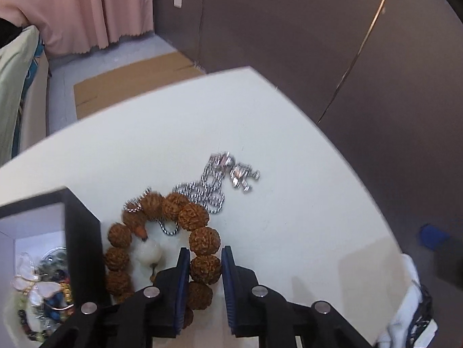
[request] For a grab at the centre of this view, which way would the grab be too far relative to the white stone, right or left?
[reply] right
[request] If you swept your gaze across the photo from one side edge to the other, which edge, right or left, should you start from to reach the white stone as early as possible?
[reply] left
